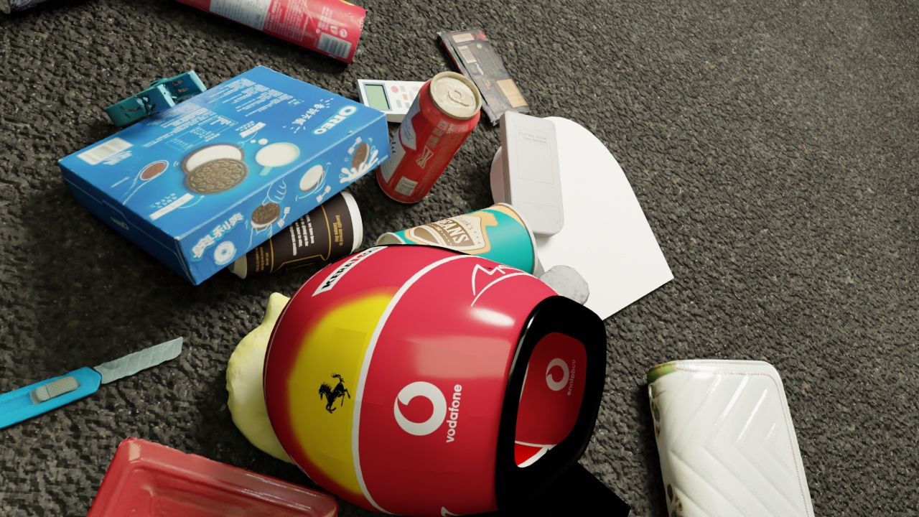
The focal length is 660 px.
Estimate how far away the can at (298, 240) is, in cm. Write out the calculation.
Edge pixels: (239, 277), (356, 202)
True size ≈ 14.0 cm
Size in pixels = √((356 - 239)² + (277 - 202)²) = 139 px
Depth = focal length × true size / size in pixels = 660 × 14.0 / 139 = 66.5 cm
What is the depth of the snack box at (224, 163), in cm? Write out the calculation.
Edge pixels: (119, 233), (379, 111)
True size ≈ 27.3 cm
Size in pixels = √((379 - 119)² + (233 - 111)²) = 287 px
Depth = focal length × true size / size in pixels = 660 × 27.3 / 287 = 62.8 cm
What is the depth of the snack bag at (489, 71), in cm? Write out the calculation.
Edge pixels: (439, 32), (497, 123)
True size ≈ 14.8 cm
Size in pixels = √((497 - 439)² + (123 - 32)²) = 108 px
Depth = focal length × true size / size in pixels = 660 × 14.8 / 108 = 90.4 cm
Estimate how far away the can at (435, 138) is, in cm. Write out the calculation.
Edge pixels: (467, 78), (388, 197)
True size ≈ 15.4 cm
Size in pixels = √((467 - 388)² + (197 - 78)²) = 143 px
Depth = focal length × true size / size in pixels = 660 × 15.4 / 143 = 71.1 cm
